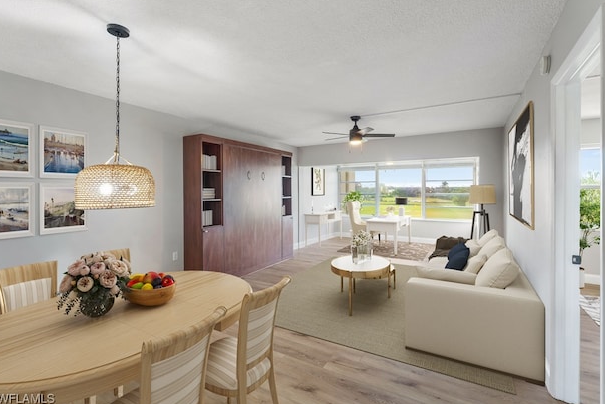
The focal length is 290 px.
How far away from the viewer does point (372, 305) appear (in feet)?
11.9

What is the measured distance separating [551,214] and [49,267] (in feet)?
11.9

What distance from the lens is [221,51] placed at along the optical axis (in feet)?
7.50

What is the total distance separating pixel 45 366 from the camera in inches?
47.5

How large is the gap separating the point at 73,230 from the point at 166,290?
7.14 feet

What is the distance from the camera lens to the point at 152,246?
4.04m

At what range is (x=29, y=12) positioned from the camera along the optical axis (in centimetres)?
179

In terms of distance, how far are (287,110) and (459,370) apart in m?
3.43

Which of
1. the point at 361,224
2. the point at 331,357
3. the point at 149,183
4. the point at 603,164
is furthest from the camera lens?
the point at 361,224

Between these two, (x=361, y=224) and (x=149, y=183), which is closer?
(x=149, y=183)

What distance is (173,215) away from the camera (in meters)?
4.32

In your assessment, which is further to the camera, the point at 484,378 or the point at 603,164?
the point at 484,378

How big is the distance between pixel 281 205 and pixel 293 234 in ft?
4.20

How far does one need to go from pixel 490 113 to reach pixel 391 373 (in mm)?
3880

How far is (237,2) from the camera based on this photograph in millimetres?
1684

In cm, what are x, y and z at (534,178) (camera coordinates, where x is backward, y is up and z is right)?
(-247, 21, 198)

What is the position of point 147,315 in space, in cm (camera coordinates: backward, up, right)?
(-170, -65, -89)

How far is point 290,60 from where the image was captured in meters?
2.46

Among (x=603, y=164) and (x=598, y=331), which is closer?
(x=603, y=164)

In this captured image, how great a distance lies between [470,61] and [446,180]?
5663 mm

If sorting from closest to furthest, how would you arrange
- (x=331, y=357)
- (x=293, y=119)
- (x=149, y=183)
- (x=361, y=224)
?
(x=149, y=183)
(x=331, y=357)
(x=293, y=119)
(x=361, y=224)

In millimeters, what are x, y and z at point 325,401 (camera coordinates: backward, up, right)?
(-2018, -1357, 157)

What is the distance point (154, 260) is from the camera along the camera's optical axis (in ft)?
13.3
